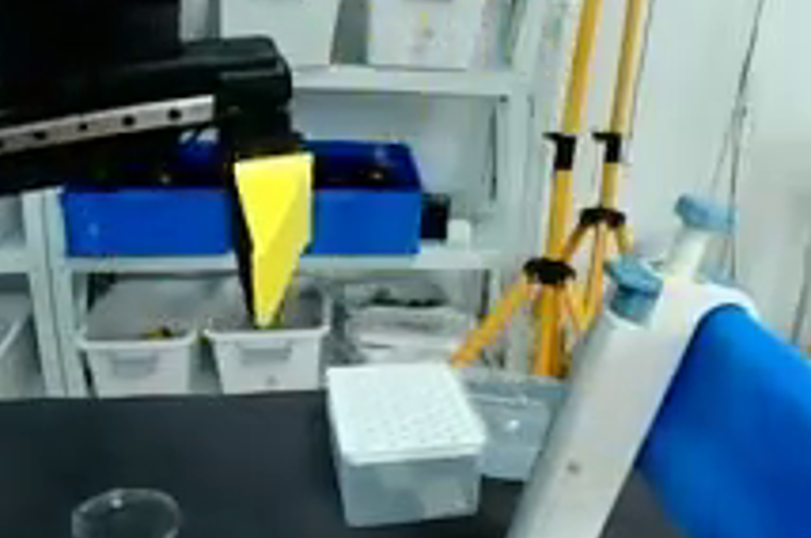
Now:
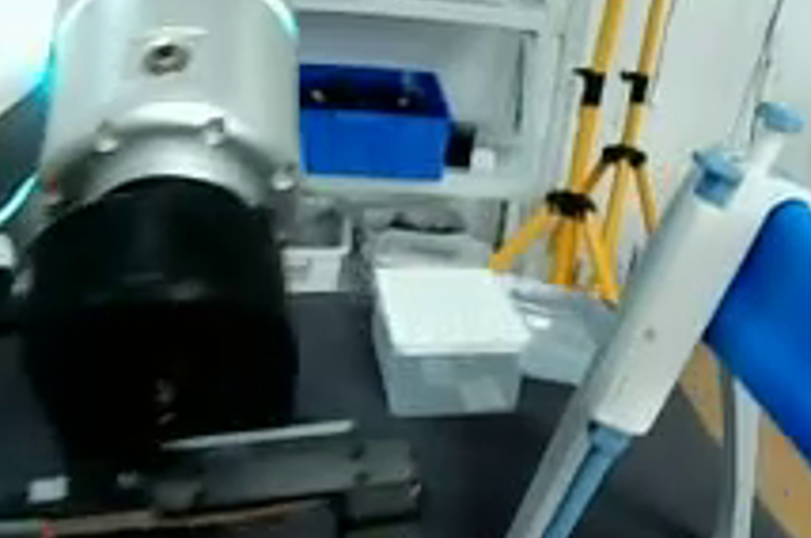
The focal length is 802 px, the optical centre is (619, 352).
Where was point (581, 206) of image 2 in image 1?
[561, 273]
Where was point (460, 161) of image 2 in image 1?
[436, 233]
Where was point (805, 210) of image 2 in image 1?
[740, 314]
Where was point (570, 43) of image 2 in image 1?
[539, 106]
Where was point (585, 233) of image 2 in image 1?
[566, 300]
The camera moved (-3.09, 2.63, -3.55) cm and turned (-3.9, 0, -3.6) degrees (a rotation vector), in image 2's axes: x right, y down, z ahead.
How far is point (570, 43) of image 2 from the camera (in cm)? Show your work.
Same point in image 1: (539, 106)
Lens distortion: too large to triangulate
Depth by eye ~ 175.8 cm
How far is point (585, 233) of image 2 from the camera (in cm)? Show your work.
Same point in image 1: (566, 300)
Lens distortion: small
Corrected for the turn = (566, 300) rotated by (3.9, 0, 3.6) degrees = (571, 242)
Shift in x = 571 - 585 = -14 px
Pixels from centre = 571 - 619 = -48 px
Depth = (focal length * move right - pixels from centre * move ahead) / shift = (802 * (-3.09) - (-48) * (-3.55)) / (-14) = (-2478.18 - 170.4) / (-14) = -2648.58 / (-14) = 189.2 cm
